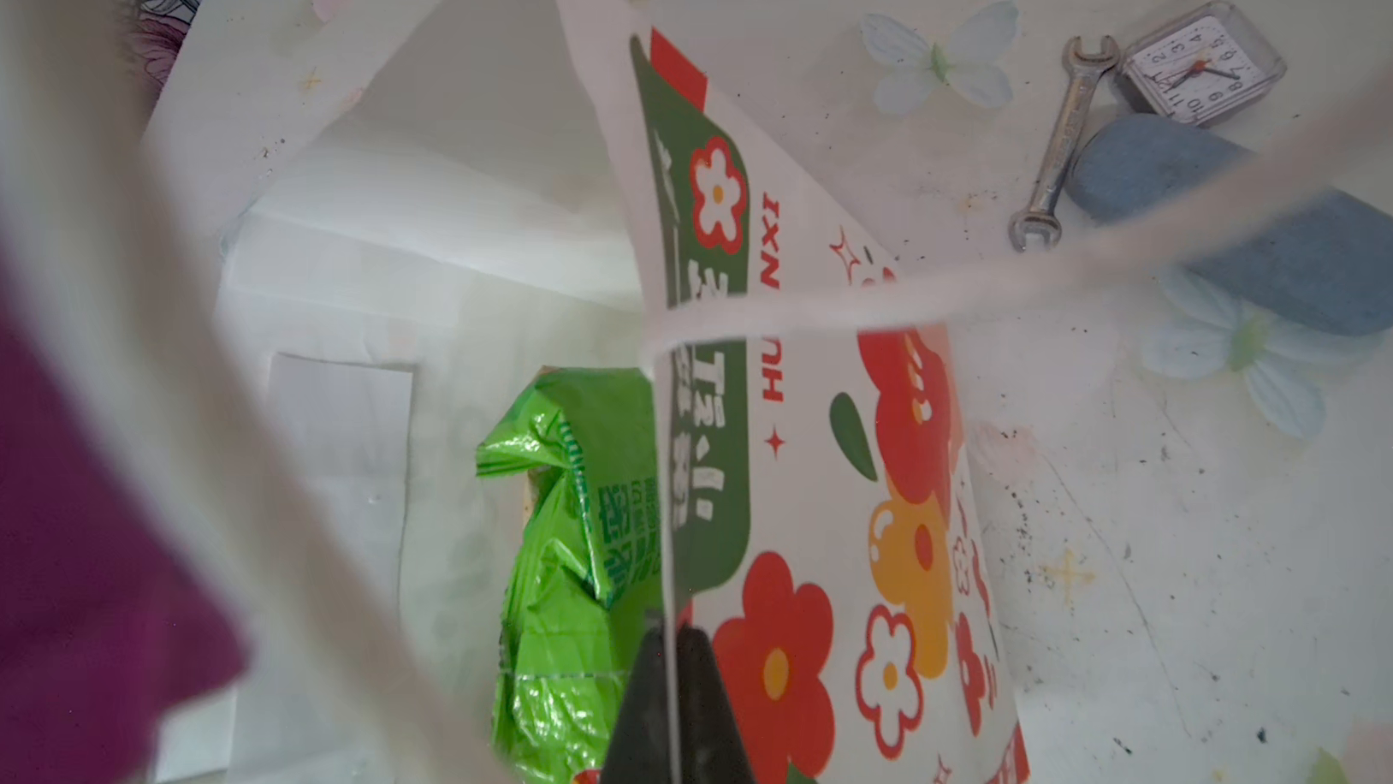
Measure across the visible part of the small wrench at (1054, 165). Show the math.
True span ≈ 12.5 cm
Edges: (1032, 235), (1091, 55)
Span in the image = √((1091 - 1032)² + (235 - 55)²) = 189 px
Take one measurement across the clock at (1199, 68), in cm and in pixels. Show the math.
True span ≈ 6.3 cm
Edges: (1175, 20), (1223, 115)
Span in the image = √((1223 - 1175)² + (115 - 20)²) = 106 px
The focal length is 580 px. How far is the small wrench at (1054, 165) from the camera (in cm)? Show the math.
Depth = focal length × true span / span in the image = 580 × 12.5 / 189 = 38.4 cm
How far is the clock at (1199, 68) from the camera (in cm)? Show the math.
Depth = focal length × true span / span in the image = 580 × 6.3 / 106 = 34.5 cm
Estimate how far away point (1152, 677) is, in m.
0.288
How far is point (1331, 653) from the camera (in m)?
0.275
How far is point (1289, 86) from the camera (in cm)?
34.7
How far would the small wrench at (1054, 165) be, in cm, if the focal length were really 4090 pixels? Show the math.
Depth = focal length × true span / span in the image = 4090 × 12.5 / 189 = 270.5 cm
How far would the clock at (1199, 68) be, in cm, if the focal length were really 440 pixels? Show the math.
Depth = focal length × true span / span in the image = 440 × 6.3 / 106 = 26.2 cm
